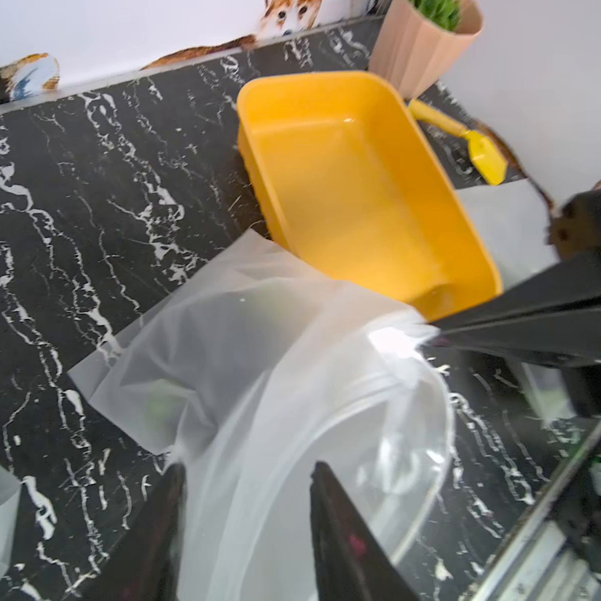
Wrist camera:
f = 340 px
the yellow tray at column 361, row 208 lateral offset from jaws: 15.6 cm right
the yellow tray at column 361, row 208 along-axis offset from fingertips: 41.2 cm
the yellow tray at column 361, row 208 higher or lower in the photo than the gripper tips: higher
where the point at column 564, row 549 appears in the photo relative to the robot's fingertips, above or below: below
